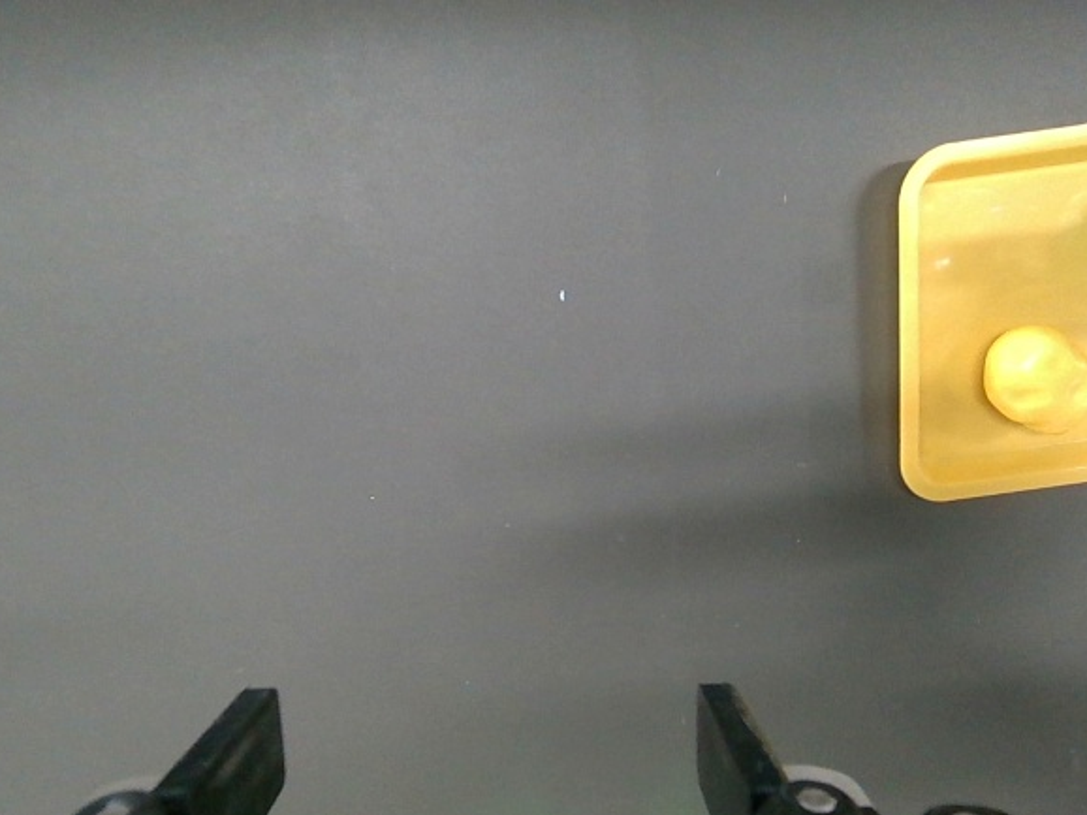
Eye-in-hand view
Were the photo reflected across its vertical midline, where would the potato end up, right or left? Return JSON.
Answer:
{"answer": "left"}
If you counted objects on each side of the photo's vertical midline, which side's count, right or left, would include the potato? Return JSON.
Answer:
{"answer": "right"}
